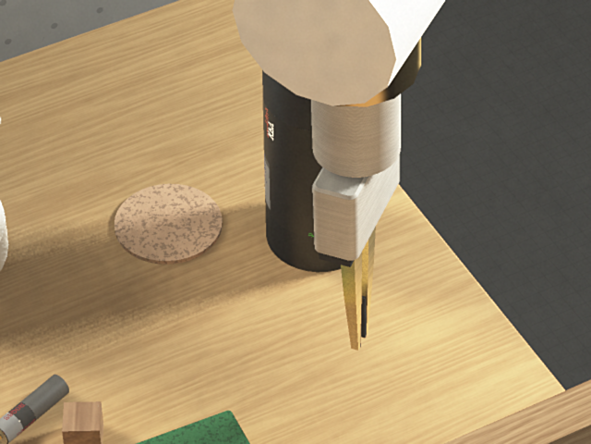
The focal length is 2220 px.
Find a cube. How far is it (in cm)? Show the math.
Pixel: (82, 423)
Edge pixels: (63, 422), (102, 422)
Size in the image = 102 − 63 = 39 px
True size ≈ 2.9 cm
Depth = focal length × true size / size in the image = 2220 × 2.9 / 39 = 165.1 cm
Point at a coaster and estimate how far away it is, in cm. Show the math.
Pixel: (168, 224)
Edge pixels: (114, 224), (222, 224)
Size in the image = 222 − 114 = 108 px
True size ≈ 8.7 cm
Depth = focal length × true size / size in the image = 2220 × 8.7 / 108 = 178.8 cm
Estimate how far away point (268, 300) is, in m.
1.754
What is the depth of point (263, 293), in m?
1.759
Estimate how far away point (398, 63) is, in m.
1.340
